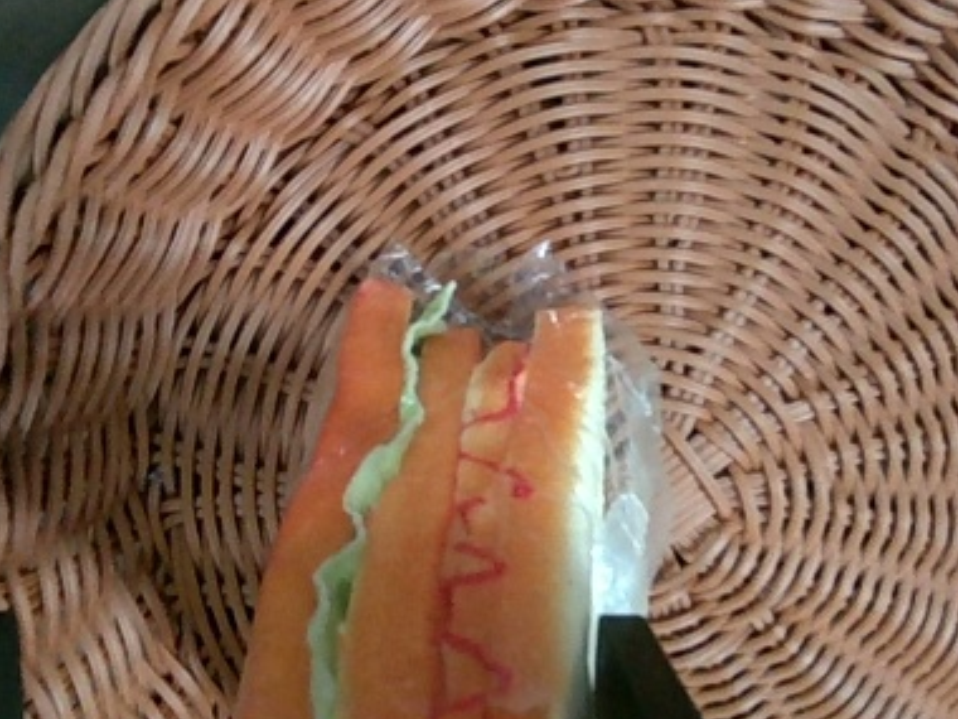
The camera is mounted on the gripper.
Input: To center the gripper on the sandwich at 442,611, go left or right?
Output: It's right for the sandwich at 442,611.
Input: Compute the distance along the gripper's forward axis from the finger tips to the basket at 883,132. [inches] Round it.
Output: The basket at 883,132: 3 in.
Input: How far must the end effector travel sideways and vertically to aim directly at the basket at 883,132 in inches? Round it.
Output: About 5 in to the right and 3 in up.
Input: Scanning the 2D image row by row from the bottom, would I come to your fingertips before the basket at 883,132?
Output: Yes.
